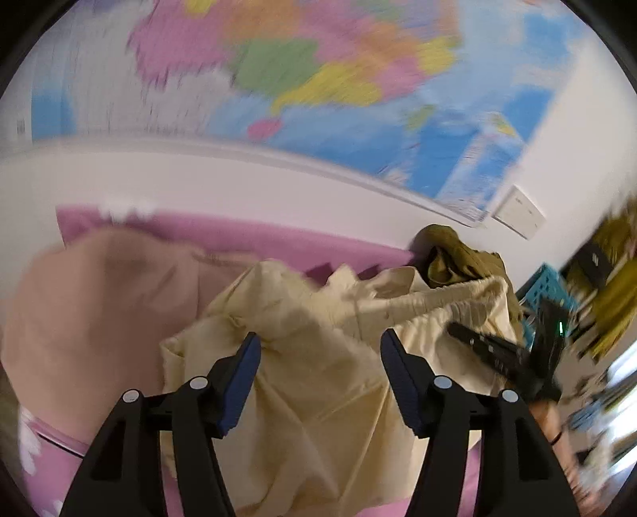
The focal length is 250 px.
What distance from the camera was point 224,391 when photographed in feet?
0.226

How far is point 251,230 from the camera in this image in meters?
0.333

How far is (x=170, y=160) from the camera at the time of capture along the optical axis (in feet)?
0.753

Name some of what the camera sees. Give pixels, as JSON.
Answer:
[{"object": "cream garment", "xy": [319, 418]}, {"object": "tan garment", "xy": [100, 310]}, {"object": "blue basket", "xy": [550, 286]}]

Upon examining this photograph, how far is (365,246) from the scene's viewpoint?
40.2cm

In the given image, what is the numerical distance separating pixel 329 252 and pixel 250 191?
0.157 meters

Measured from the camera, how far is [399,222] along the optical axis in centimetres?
37.7

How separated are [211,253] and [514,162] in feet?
1.730

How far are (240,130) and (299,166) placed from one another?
0.086 meters

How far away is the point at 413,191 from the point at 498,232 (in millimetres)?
286

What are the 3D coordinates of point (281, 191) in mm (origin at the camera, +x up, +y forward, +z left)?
(106, 302, 48)

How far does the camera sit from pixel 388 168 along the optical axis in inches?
11.65

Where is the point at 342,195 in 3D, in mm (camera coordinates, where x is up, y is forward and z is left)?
(107, 322, -34)

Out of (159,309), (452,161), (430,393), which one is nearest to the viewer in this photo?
(430,393)

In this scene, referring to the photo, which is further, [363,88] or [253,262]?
[253,262]

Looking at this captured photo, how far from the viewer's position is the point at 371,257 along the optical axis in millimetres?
414

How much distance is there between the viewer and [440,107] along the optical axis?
22.8 cm

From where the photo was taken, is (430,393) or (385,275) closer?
(430,393)
